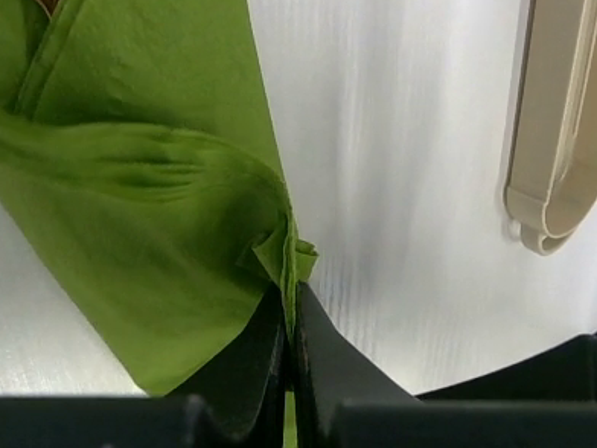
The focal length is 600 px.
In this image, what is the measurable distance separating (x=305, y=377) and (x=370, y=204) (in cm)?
12.7

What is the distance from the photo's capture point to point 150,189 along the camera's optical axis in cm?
14.2

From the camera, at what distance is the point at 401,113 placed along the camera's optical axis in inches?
7.87

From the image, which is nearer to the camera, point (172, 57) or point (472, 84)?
point (172, 57)

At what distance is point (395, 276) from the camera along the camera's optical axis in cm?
23.5

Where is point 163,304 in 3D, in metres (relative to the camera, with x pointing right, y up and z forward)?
(-0.036, -0.022, 0.162)

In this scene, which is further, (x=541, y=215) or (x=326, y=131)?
(x=541, y=215)

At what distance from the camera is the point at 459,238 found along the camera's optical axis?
25.4cm

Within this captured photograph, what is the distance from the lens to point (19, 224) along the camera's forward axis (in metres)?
0.132

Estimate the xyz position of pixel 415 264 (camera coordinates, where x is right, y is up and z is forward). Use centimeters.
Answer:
(4.7, -1.6, 24.1)

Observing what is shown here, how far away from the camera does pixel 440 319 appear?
27.0 cm

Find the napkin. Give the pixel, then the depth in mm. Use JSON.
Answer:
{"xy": [116, 157], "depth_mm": 136}

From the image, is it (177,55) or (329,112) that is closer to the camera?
(177,55)

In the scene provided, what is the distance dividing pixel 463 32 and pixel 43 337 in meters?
0.162

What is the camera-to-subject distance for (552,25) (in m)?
0.218

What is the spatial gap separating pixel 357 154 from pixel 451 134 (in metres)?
0.048

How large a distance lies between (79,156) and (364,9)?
92 mm

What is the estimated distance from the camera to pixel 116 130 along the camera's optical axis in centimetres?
13.5
